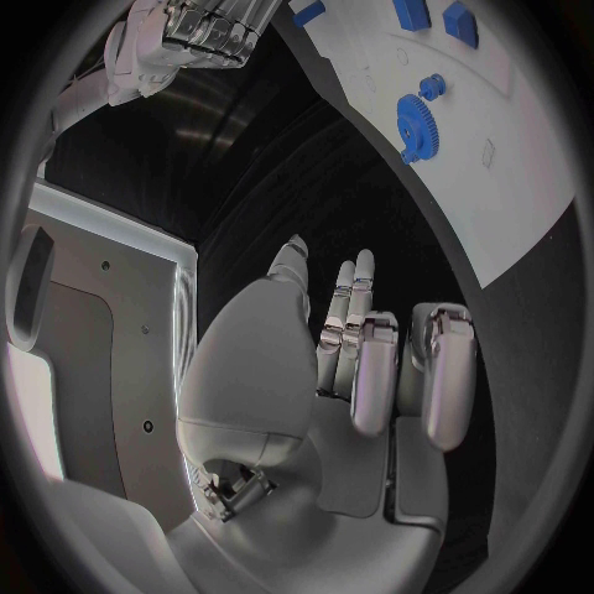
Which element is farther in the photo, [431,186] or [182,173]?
[182,173]

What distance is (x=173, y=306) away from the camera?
3.620 ft

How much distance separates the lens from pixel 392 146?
0.220m

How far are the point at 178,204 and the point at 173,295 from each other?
609mm

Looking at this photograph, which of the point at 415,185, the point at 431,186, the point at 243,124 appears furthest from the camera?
the point at 243,124

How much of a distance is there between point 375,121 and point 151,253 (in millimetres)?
1597

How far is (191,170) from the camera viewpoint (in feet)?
3.189

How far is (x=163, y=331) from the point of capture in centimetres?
100.1

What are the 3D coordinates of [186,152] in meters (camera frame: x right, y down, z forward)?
(-0.814, -0.837, 0.867)

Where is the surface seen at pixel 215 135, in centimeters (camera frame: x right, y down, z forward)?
(-59.3, -93.0, 89.1)

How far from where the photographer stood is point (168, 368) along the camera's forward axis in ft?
3.131

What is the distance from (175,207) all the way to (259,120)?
88.3cm

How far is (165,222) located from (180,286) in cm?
49.7

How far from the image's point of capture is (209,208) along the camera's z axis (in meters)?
1.269

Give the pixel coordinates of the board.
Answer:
[495, 173]

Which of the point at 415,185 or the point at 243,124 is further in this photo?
the point at 243,124

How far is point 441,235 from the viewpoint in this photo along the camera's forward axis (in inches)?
7.61

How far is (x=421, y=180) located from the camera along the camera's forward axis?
0.587ft
